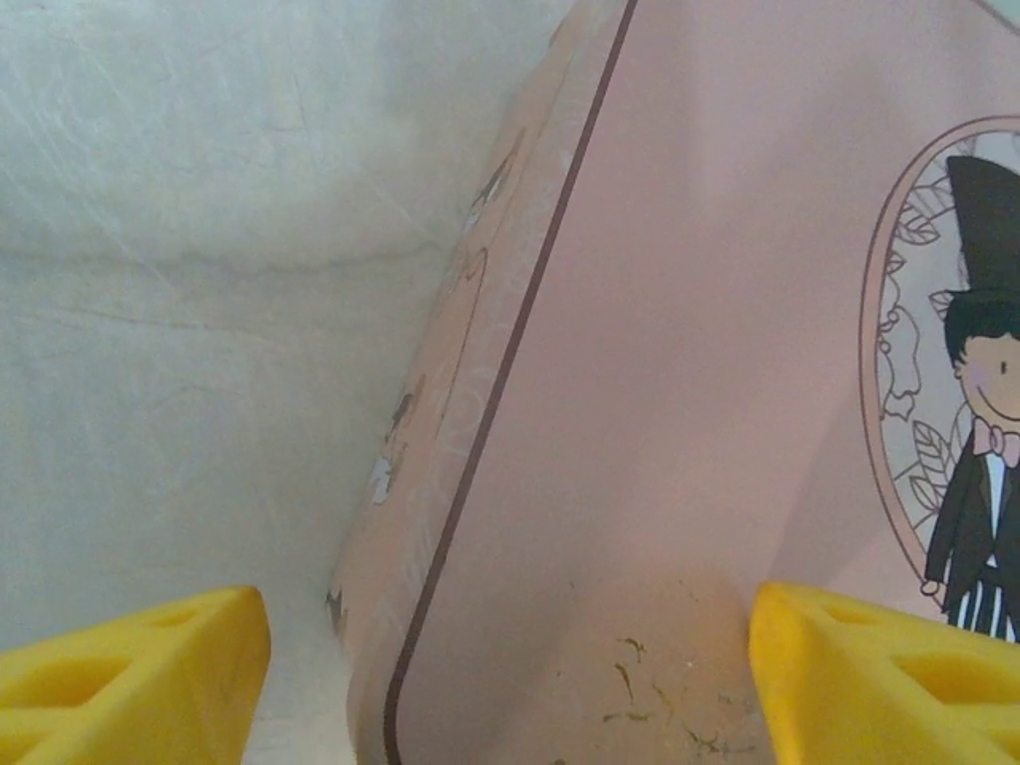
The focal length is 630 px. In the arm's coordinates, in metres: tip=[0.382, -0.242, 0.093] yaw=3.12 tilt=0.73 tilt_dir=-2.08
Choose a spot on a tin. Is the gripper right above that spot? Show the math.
Tin: pixel (686, 400)
Going straight down, the gripper lands at: (506, 621)
Offset right in the image: about 0.025 m
Offset up in the image: about 0.033 m
Image right, in the arm's axes = (cos(yaw), sin(yaw)) = (cos(3.12), sin(3.12)) = (-1.000, 0.022)
Image up, in the arm's axes = (-sin(yaw), cos(yaw)) = (-0.022, -1.000)
Move = offset right * image right + offset up * image up = 0.025 * (-1.000, 0.022) + 0.033 * (-0.022, -1.000) = (-0.026, -0.032) m
New position = tip + move = (0.382, -0.242) + (-0.026, -0.032) = (0.356, -0.274) m
Length of the move = sqrt((-0.026)^2 + (-0.032)^2) = 0.041 m
Lined up (within 0.02 m)? 0.041 >= 0.02, so no
